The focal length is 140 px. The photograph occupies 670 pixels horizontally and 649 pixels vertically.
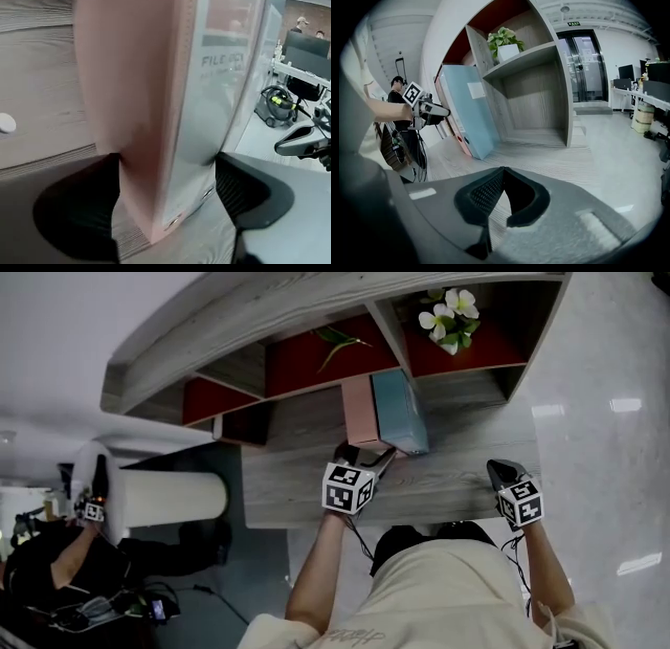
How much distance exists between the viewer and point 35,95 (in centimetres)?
20.2

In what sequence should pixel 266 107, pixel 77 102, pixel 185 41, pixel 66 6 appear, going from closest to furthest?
pixel 185 41, pixel 66 6, pixel 77 102, pixel 266 107

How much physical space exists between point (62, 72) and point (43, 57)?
4.3cm

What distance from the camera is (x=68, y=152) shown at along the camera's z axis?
0.314 m

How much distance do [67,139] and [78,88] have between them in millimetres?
128

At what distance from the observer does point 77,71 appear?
22.3 cm

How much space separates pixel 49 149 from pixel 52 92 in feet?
0.473

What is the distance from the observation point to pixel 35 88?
195mm

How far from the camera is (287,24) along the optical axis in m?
2.450

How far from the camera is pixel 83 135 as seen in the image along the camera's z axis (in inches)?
12.54

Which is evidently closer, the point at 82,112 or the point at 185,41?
the point at 185,41

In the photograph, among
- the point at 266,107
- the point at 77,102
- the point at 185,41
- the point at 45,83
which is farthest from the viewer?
the point at 266,107

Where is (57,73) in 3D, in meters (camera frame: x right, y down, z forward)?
(-0.198, -0.092, 0.203)

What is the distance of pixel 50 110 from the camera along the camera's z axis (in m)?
0.237

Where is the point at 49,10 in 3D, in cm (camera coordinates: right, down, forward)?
(-18.0, -16.6, 12.2)

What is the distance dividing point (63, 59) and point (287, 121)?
2.161 meters

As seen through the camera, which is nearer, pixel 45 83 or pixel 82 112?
pixel 45 83

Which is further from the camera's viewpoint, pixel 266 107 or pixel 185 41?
pixel 266 107

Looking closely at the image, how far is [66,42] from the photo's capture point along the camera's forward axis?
178mm

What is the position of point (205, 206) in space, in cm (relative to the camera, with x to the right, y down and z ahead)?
(7.3, 14.5, 26.7)

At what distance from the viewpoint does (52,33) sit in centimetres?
15.5

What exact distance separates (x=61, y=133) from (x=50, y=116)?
0.167ft
